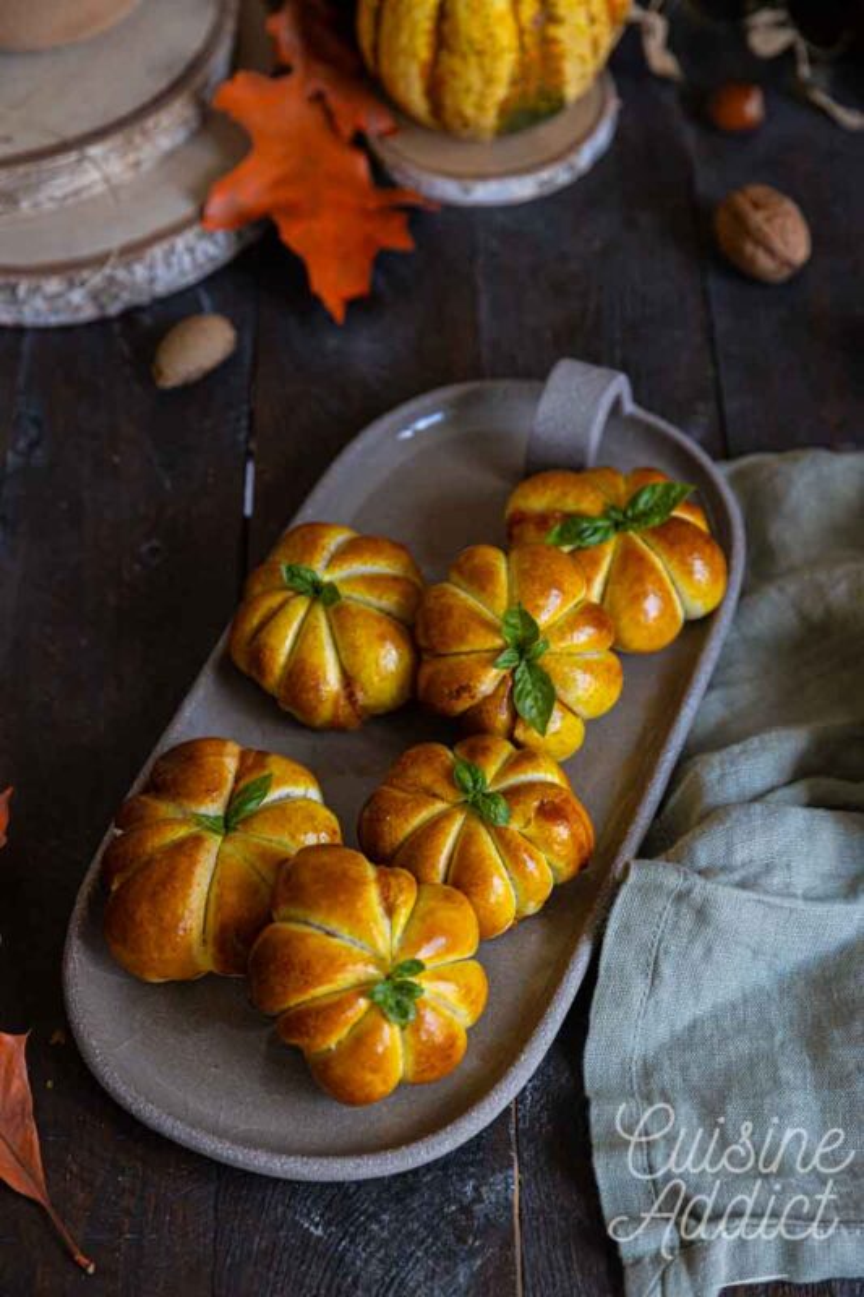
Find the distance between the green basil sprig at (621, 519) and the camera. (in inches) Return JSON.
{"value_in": 31.3}
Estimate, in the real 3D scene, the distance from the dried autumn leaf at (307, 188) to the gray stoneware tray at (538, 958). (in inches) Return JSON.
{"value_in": 14.0}
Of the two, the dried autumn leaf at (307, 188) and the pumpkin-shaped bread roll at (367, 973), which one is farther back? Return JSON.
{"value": "dried autumn leaf"}
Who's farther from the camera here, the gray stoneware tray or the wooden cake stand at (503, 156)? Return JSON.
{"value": "wooden cake stand"}
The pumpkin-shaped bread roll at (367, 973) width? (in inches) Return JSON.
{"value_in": 3.1}
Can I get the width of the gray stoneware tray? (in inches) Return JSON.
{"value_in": 6.2}
